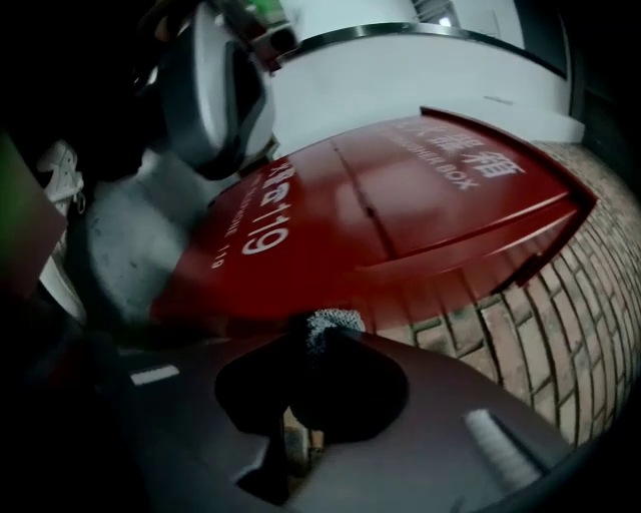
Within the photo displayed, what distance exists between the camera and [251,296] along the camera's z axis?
0.342 feet

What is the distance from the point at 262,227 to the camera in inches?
6.06

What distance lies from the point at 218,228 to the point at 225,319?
0.16 m

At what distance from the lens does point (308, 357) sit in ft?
0.30

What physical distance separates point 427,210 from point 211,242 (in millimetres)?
250

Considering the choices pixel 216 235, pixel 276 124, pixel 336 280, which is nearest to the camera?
pixel 336 280

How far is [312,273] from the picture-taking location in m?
0.10

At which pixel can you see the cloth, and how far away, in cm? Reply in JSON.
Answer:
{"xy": [332, 323], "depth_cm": 9.7}

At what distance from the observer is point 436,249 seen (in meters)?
0.07

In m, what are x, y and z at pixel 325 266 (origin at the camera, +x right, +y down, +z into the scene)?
(0.004, 0.010, 0.095)

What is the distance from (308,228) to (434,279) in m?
0.09

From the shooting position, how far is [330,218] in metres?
0.12

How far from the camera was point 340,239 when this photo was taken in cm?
10.2

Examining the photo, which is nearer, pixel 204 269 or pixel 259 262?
pixel 259 262

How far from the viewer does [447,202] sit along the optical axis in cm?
8.5

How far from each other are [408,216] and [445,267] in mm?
41

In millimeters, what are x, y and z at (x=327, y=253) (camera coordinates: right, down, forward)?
(6, 2, 100)

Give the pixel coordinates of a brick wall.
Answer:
(561, 331)

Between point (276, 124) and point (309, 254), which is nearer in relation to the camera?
point (309, 254)
